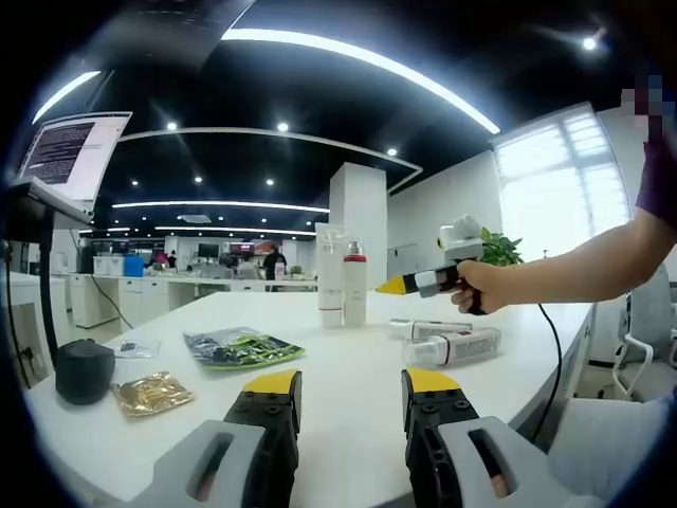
What's the front-to-back distance from point 424,354 to point 334,116, relative to the camera? Answer in centimetres.
Answer:
202 centimetres
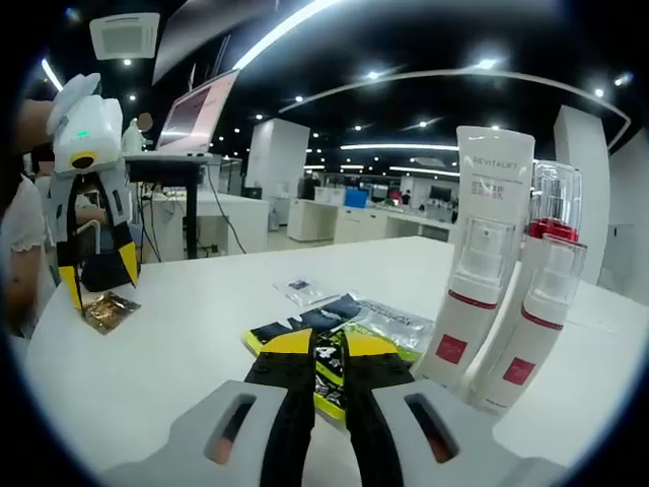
What's the front-to-back distance from point 305,339 to point 449,77, relative to the camera? Answer in centimetres.
Answer:
178 centimetres
